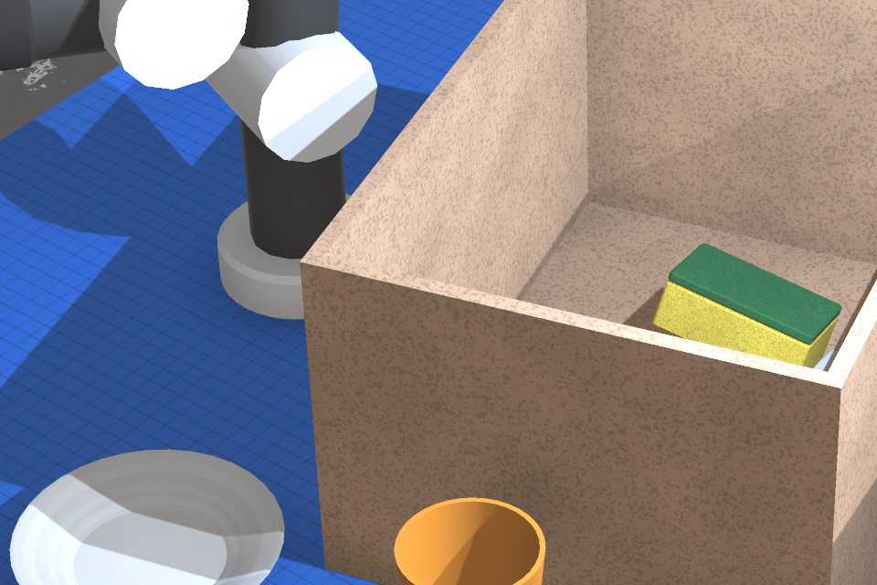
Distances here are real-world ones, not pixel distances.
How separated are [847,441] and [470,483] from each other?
0.722 feet

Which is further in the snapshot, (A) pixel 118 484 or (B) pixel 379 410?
(A) pixel 118 484

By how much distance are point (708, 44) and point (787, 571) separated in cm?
43.5

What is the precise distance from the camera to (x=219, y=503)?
1.756 metres

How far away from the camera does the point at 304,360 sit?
1878 mm

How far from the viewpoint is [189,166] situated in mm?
2055

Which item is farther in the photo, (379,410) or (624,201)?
(624,201)

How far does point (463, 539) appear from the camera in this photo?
1602 mm

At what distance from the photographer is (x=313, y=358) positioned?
5.340ft

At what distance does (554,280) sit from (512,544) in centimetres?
36.7

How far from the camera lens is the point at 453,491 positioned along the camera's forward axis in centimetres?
164.2

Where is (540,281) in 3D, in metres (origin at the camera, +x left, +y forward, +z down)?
(-0.066, 1.929, -0.007)

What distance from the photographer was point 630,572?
162.2 centimetres

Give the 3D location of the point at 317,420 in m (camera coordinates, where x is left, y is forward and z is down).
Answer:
(0.067, 1.654, 0.071)

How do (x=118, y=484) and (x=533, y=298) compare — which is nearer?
(x=118, y=484)

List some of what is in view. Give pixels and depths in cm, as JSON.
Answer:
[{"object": "sponge", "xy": [744, 309], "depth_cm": 178.1}]

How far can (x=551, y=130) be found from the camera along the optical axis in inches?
74.62

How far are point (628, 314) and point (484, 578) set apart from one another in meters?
0.330
